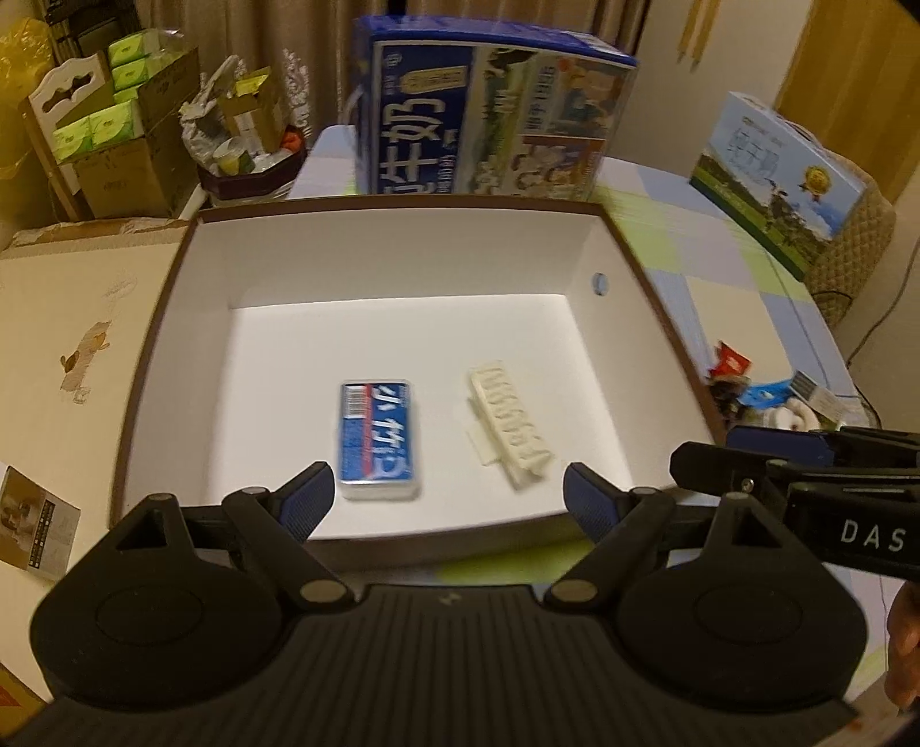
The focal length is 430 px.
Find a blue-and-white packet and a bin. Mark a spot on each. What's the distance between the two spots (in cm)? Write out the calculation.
Blue-and-white packet: at (377, 437), depth ≈ 28.7 cm
Bin: at (248, 156), depth ≈ 88.1 cm
Difference in the image plane ≈ 71.9 cm
Depth difference = 88.1 − 28.7 = 59.4 cm
Total distance = √(difference in the image plane² + depth difference²) = √(71.9² + 59.4²) = 93.3 cm
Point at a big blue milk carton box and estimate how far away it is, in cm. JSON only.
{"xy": [489, 115], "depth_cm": 36.6}
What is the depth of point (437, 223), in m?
0.33
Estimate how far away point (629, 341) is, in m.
0.32
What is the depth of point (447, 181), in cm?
42.3
